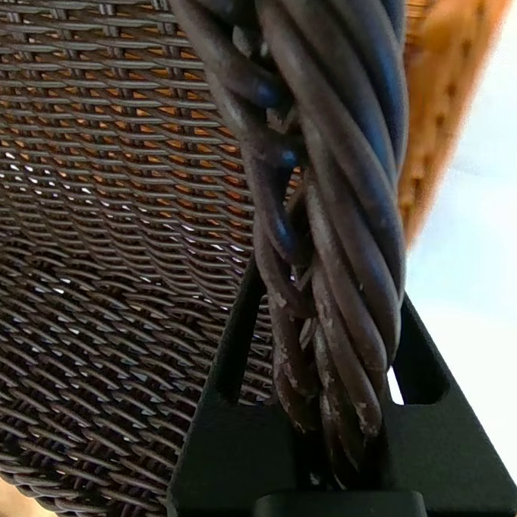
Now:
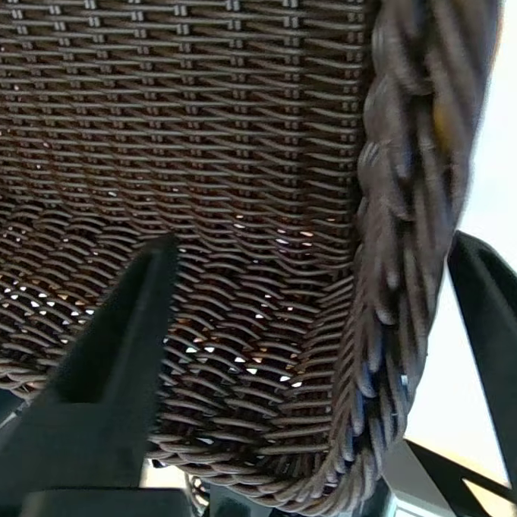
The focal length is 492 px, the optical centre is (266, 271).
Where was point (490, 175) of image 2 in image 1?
[460, 156]
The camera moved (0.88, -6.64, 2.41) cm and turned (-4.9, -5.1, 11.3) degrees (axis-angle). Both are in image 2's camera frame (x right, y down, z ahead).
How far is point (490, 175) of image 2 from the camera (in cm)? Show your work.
Same point in image 1: (460, 156)
Lens distortion: small
Without the rotation = (460, 156) rotated by (4.9, 5.1, -11.3) degrees = (486, 62)
Disparity in y = 62 - 175 = -113 px
Pixels from centre = 62 - 271 = -209 px
Depth = (focal length * move down - pixels from centre * move ahead) / disparity = (492 * (-6.64) - (-209) * 2.41) / (-113) = (-3266.88 - (-503.69)) / (-113) = -2763.19 / (-113) = 24.5 cm
